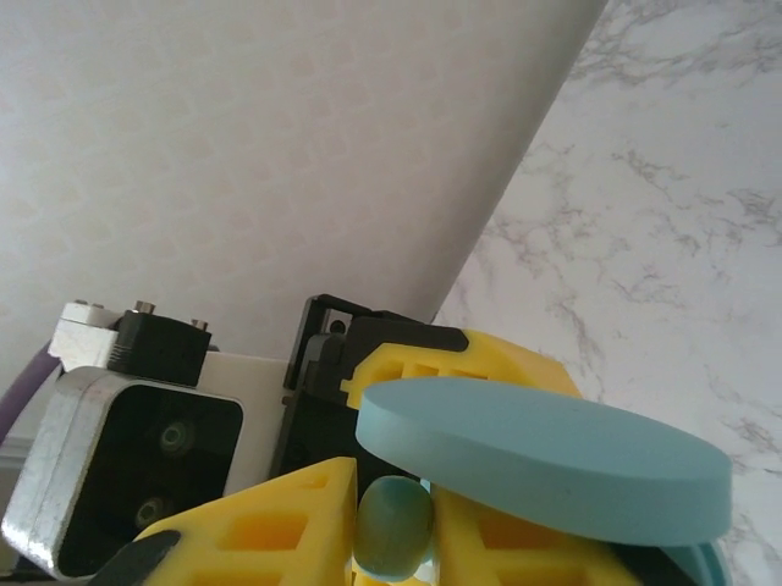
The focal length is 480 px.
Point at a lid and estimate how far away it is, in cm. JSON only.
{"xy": [577, 466], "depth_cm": 5.7}
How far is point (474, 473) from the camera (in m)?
0.06
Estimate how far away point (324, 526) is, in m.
0.07
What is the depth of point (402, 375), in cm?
12.5
